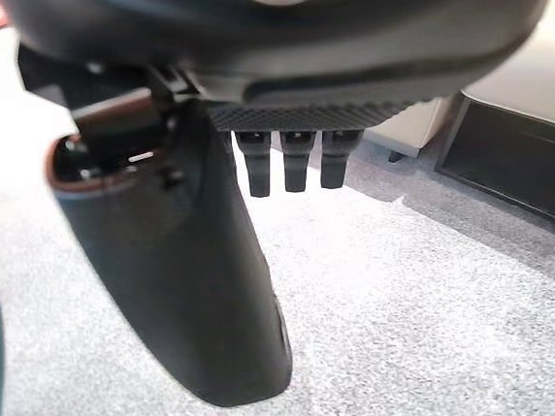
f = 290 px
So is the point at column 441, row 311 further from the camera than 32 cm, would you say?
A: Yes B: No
A
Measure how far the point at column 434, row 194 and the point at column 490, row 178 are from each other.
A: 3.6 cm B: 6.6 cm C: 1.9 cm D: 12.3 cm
D
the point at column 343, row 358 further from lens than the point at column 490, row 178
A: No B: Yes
A
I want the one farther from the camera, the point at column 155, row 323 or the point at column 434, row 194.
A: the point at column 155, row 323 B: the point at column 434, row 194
B
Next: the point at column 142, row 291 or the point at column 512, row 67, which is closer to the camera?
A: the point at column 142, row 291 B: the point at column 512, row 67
A
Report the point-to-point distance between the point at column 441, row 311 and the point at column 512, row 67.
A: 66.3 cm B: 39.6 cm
B
